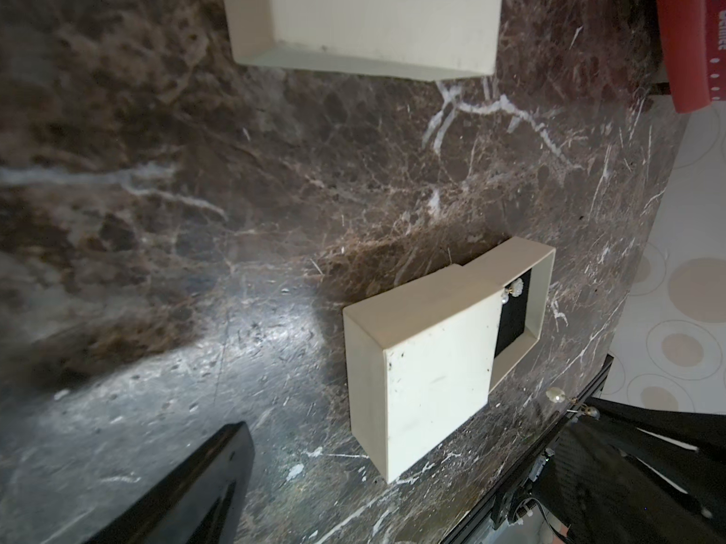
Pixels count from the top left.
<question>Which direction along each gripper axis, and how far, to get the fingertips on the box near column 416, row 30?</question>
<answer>right by 0.4 cm; up by 10.3 cm; forward by 4.5 cm</answer>
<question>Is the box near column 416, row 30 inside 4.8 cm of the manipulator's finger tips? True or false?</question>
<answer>false</answer>
